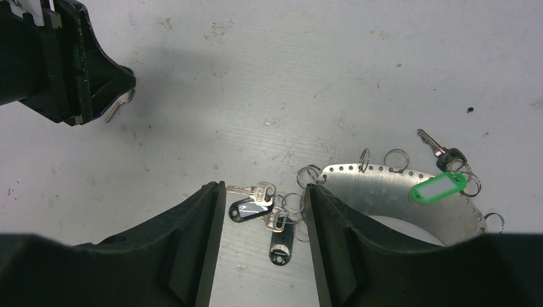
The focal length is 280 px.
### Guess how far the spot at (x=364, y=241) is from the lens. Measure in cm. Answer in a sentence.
Looking through the camera, the spot at (x=364, y=241) is about 6.9 cm away.

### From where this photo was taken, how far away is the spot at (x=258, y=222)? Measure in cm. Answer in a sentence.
From the viewpoint of this photo, the spot at (x=258, y=222) is 28.9 cm away.

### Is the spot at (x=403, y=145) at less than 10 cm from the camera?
No

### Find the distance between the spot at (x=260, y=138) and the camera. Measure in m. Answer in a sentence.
The spot at (x=260, y=138) is at a depth of 0.299 m.

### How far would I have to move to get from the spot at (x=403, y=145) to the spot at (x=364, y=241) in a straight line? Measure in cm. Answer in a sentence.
The distance from the spot at (x=403, y=145) to the spot at (x=364, y=241) is 23.5 cm.

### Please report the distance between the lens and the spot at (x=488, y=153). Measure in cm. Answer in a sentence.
In camera coordinates, the spot at (x=488, y=153) has a depth of 26.2 cm.

